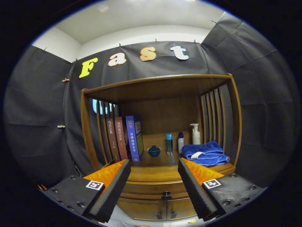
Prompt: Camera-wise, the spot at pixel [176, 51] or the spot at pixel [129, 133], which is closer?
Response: The spot at pixel [129, 133]

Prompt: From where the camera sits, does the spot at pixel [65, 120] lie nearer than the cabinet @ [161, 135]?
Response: No

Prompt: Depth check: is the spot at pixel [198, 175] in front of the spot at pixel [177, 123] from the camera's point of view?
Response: Yes

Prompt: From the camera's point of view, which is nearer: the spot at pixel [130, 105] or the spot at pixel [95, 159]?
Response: The spot at pixel [95, 159]

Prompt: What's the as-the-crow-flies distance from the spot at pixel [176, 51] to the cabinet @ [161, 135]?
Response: About 110.7cm

